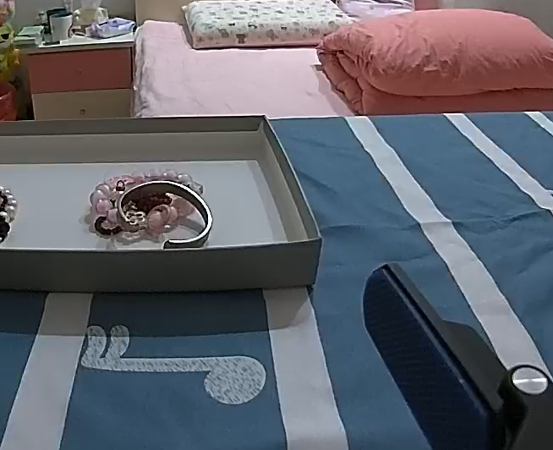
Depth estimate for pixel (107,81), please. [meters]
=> approx. 1.980 m
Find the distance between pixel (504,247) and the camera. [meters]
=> approx. 0.376 m
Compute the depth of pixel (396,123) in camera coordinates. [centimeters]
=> approx. 57.2 cm
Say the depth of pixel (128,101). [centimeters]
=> approx. 204.1 cm
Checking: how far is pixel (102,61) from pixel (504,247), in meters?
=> approx. 1.903 m
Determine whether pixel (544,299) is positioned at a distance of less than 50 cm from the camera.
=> yes
